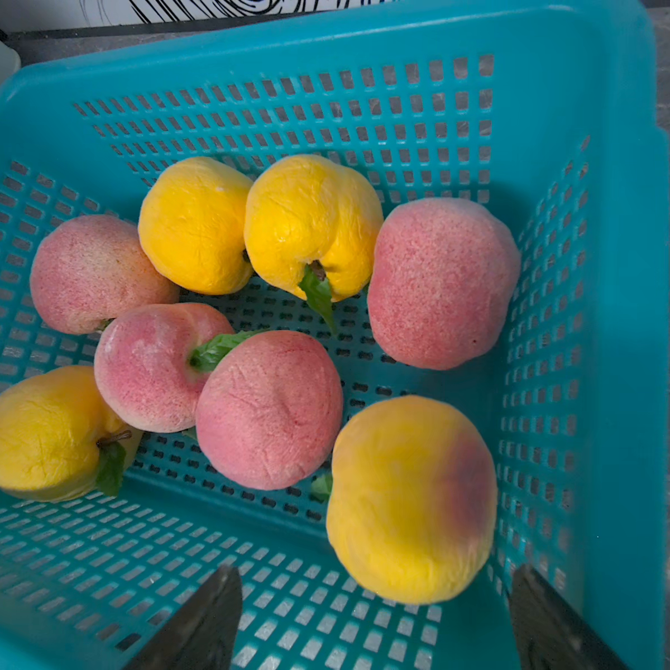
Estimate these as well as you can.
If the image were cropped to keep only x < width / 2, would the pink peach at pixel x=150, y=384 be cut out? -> no
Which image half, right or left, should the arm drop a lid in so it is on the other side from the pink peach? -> right
